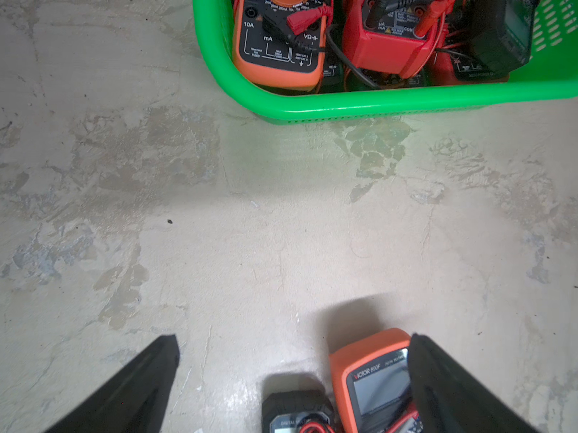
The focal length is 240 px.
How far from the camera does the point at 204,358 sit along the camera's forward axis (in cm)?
23.4

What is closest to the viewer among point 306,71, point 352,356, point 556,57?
point 306,71

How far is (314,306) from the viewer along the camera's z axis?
0.820 ft

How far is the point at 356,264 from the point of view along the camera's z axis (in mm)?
259

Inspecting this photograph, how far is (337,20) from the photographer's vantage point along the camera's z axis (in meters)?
0.218

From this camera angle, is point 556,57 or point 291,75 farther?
point 556,57

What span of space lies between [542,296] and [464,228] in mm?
125

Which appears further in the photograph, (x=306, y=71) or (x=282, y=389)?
(x=282, y=389)

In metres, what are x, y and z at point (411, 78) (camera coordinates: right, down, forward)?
(0.124, -0.131, 0.239)

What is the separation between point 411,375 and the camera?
0.301 ft

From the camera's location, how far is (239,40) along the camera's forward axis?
7.09 inches

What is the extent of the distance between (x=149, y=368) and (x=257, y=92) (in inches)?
6.02

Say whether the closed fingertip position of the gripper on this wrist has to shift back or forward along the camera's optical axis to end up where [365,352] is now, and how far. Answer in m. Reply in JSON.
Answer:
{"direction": "forward", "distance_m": 0.113}

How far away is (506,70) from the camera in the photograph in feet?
0.762

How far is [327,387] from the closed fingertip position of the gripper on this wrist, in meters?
0.189

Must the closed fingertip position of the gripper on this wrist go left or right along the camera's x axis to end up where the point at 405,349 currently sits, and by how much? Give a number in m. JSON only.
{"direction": "right", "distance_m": 0.100}

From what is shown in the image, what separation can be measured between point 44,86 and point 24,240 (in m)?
0.138

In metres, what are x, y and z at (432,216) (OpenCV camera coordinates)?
(0.166, 0.000, 0.275)

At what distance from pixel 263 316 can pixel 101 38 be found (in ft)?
1.020

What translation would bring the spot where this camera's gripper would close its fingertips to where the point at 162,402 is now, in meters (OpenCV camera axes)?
(-0.046, 0.012, -0.010)

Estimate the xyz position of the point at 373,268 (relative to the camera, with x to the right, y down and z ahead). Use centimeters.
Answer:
(9.2, 5.3, 26.1)

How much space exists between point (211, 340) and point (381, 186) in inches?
9.08

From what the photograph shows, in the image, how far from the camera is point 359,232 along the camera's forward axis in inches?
10.34

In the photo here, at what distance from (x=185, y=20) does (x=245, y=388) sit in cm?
36.1

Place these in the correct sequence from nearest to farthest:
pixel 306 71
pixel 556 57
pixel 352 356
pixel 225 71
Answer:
1. pixel 225 71
2. pixel 306 71
3. pixel 352 356
4. pixel 556 57

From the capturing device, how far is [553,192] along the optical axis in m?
0.299
